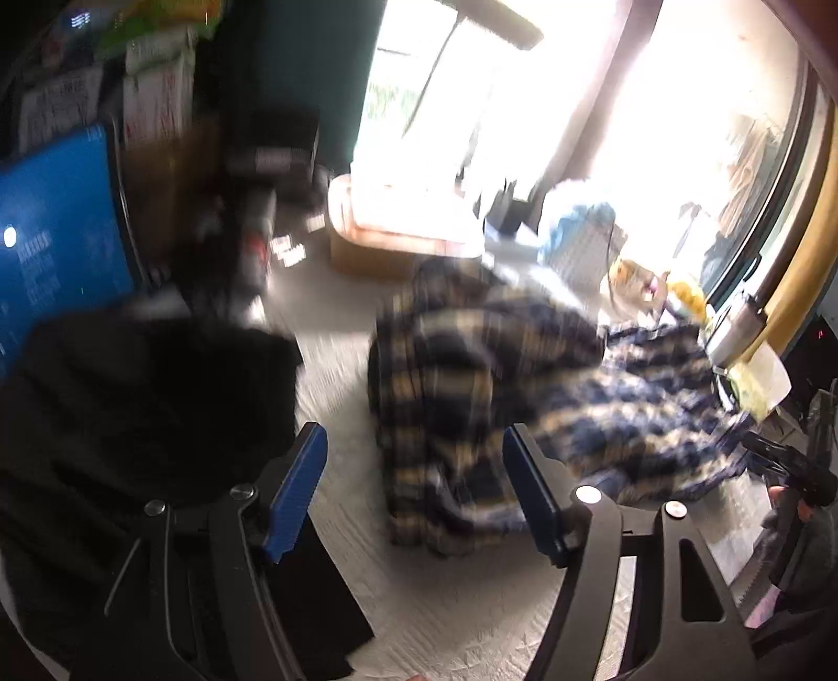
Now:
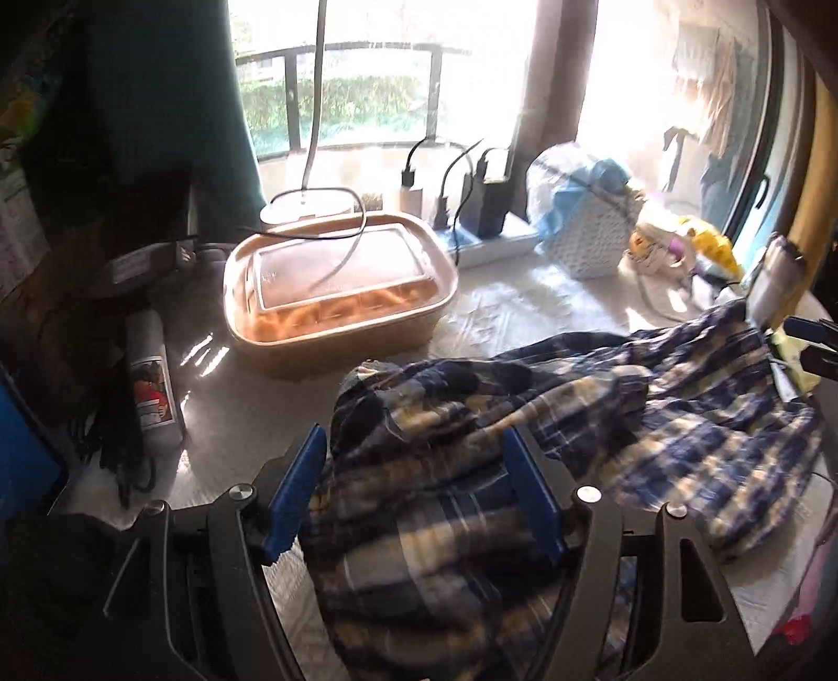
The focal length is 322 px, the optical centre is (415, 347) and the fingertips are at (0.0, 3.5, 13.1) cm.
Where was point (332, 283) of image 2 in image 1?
[401, 221]
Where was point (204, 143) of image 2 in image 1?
[331, 102]
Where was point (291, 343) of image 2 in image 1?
[368, 248]
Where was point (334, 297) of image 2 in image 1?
[400, 231]
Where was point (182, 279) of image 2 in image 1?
[295, 186]
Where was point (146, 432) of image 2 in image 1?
[239, 270]
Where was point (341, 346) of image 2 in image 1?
[396, 263]
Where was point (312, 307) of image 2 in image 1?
[385, 230]
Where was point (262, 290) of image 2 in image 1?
[354, 208]
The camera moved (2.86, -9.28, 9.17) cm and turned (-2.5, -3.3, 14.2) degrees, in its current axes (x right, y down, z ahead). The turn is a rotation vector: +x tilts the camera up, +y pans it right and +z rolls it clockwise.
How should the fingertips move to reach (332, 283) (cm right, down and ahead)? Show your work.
In image 1: (401, 221)
Lens distortion: too large to triangulate
Depth ≈ 21.1 cm
Right of the camera ≈ -5.7 cm
Down from the camera ≈ -4.3 cm
From the fingertips = (right, down, depth) - fingertips = (-5.7, -4.3, 21.1) - (0.0, 3.5, 13.1) = (-5.7, -7.8, 8.0) cm
Would closing now pinch that exact spot? no
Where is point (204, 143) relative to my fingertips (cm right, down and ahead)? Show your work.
In image 1: (331, 102)
Lens distortion: too large to triangulate
Depth ≈ 17.8 cm
Right of the camera ≈ -17.0 cm
Down from the camera ≈ -16.4 cm
From the fingertips = (right, down, depth) - fingertips = (-17.0, -16.4, 17.8) - (0.0, 3.5, 13.1) = (-17.0, -19.9, 4.7) cm
Would closing now pinch that exact spot? no
